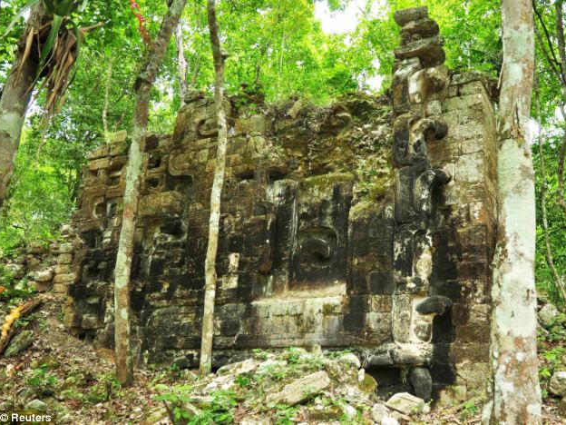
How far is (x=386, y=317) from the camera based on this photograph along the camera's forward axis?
24.3 ft

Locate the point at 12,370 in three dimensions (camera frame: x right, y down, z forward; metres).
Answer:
(-4.06, 2.37, 8.66)

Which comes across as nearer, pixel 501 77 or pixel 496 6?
pixel 501 77

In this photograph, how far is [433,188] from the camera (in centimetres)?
765

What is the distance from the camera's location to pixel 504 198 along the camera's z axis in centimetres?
481

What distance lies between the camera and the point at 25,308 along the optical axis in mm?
10649

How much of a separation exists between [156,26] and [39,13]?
10.5 meters

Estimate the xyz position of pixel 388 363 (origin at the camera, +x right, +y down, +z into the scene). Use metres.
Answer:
(1.30, 1.86, 7.12)

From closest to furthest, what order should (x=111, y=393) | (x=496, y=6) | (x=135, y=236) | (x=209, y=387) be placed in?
(x=209, y=387) → (x=111, y=393) → (x=135, y=236) → (x=496, y=6)

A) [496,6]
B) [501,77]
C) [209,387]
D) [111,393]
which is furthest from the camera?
[496,6]

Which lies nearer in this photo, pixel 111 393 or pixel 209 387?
pixel 209 387

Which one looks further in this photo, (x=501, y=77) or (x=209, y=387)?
(x=209, y=387)

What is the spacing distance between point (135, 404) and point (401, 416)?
3.36m

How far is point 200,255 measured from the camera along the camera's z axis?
31.0ft

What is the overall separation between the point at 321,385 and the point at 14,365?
18.6 ft

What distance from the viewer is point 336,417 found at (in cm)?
527

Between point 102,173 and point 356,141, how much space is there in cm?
547

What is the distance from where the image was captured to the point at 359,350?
743 cm

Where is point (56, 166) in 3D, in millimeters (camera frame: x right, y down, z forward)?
(-7441, -1506, 19000)

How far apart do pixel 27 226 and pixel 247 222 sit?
10294 millimetres

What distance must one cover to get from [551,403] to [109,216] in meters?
8.28

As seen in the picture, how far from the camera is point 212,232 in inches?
340

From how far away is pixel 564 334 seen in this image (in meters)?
7.72
